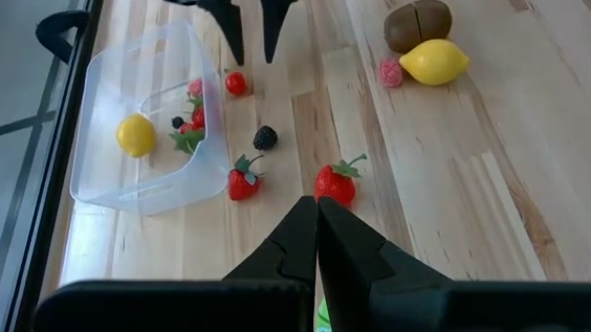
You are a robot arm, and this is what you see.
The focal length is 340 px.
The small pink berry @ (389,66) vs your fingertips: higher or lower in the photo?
The small pink berry @ (389,66) is higher in the photo.
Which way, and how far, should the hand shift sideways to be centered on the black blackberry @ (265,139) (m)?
It comes to 0.037 m to the left.
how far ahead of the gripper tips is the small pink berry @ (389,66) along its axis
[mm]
Roughly 255 mm ahead of the tips.
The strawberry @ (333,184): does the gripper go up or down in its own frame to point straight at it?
Move the gripper down.
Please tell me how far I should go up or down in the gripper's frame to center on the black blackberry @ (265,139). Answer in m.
Shift 0.049 m down.
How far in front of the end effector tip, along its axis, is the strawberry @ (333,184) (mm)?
I'd say 171 mm.
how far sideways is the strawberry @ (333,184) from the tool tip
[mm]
I'd say 26 mm to the right.
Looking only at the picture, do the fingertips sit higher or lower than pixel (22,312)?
In the picture, the fingertips appear higher than pixel (22,312).
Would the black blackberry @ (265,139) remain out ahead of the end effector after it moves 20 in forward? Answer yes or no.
no
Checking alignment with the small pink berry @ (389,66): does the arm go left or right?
Looks like right.
